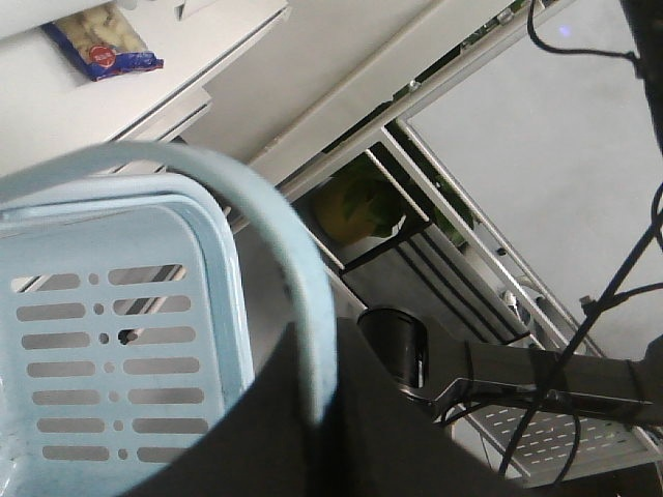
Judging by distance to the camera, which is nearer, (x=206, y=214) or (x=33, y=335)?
(x=206, y=214)

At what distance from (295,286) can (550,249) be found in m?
1.144

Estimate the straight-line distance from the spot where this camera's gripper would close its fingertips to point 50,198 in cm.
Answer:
12.0

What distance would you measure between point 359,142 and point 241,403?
1035 mm

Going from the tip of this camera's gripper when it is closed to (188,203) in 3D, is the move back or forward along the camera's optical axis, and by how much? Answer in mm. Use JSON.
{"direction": "forward", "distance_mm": 135}

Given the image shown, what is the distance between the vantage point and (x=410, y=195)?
3.750 ft

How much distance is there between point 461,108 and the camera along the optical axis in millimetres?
1008

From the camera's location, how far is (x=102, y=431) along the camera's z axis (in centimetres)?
31.2

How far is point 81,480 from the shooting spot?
320mm

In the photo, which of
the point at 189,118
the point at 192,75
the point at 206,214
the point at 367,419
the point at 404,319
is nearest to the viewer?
the point at 367,419

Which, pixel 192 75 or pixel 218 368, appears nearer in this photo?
pixel 218 368

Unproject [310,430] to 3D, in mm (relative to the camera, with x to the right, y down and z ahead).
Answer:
(-1, 33, 82)

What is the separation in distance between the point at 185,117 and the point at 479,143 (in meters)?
0.662

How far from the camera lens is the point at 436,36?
4.085 feet

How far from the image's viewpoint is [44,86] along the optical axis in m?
0.556

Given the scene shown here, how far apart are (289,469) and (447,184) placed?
1072mm

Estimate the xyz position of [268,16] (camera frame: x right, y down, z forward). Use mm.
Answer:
(-102, -427, 1058)

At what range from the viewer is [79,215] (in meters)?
0.201

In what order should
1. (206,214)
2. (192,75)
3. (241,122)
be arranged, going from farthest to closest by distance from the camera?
1. (241,122)
2. (192,75)
3. (206,214)

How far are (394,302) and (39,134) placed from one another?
36.58 inches

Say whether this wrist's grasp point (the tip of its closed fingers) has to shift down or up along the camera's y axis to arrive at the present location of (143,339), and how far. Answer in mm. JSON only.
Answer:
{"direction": "down", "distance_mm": 36}

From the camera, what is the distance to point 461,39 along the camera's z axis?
1.222 metres

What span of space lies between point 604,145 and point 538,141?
4.62 inches

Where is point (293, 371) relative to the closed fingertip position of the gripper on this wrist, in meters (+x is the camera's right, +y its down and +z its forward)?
(-0.005, -0.004, -0.031)

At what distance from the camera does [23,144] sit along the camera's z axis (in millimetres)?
503

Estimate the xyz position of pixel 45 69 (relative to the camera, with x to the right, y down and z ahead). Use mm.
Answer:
(-302, -169, 569)
